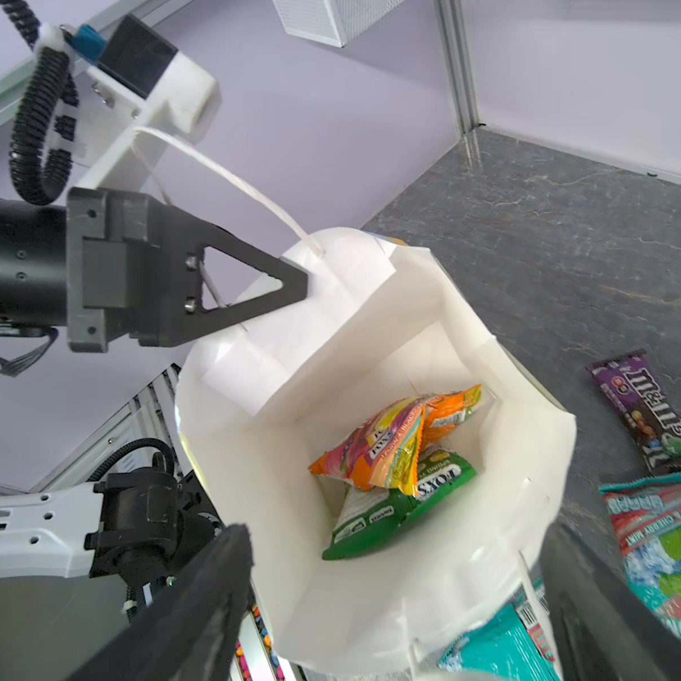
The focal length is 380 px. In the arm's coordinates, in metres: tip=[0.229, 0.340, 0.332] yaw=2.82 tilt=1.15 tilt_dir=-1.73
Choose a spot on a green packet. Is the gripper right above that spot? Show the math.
Green packet: at (379, 512)
Where the gripper would land: (480, 603)
Offset right in the image ≈ -0.088 m
Offset up in the image ≈ 0.067 m
Image right, in the arm's axes = (cos(yaw), sin(yaw)) = (cos(2.82), sin(2.82)) = (-0.949, 0.316)
Image up, in the arm's axes = (-sin(yaw), cos(yaw)) = (-0.316, -0.949)
Move = offset right × image right + offset up × image up = -0.088 × (-0.949, 0.316) + 0.067 × (-0.316, -0.949) = (0.062, -0.091) m
New position = tip + move = (0.229, 0.340) + (0.062, -0.091) = (0.291, 0.249) m
Distance to move = √(0.062² + (-0.091)²) = 0.110 m
Lined up (within 0.02 m)? 0.110 ≥ 0.02, so no
